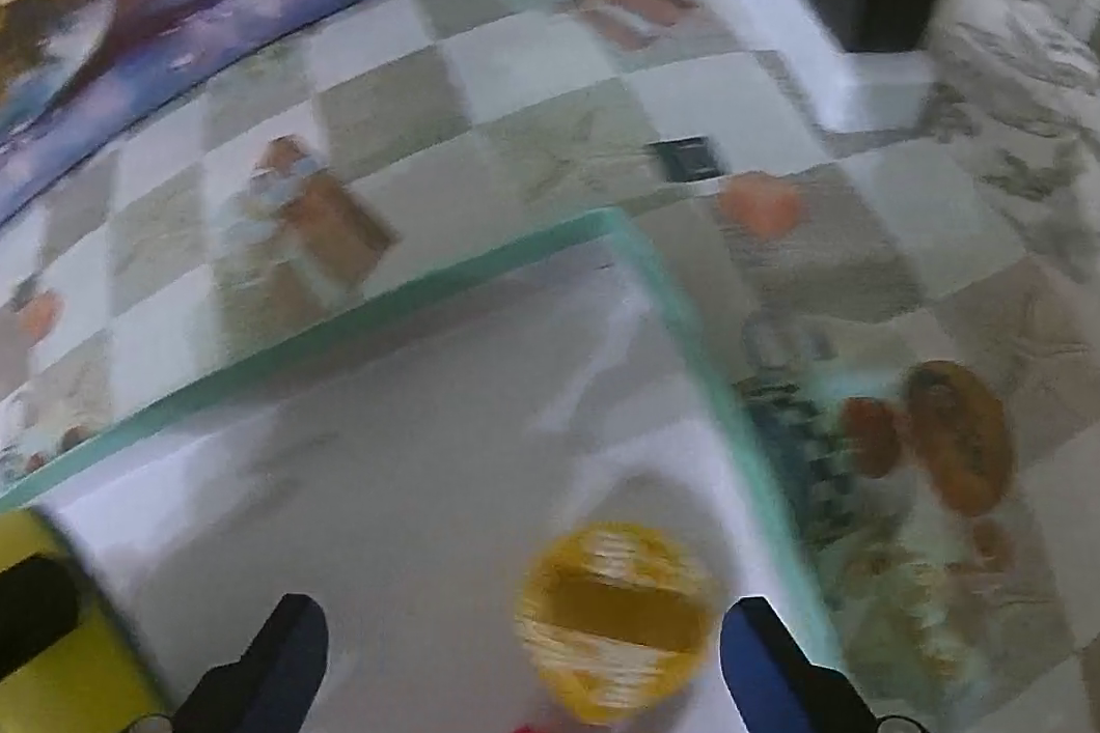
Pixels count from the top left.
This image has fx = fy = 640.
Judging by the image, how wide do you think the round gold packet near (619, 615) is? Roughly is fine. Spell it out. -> fifty millimetres
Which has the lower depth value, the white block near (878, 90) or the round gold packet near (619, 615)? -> the round gold packet
